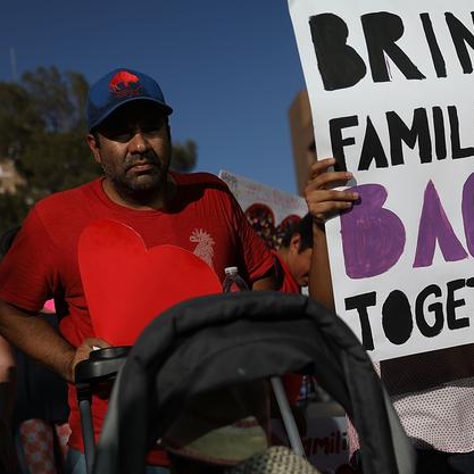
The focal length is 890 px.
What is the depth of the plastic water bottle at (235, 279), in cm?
272.5
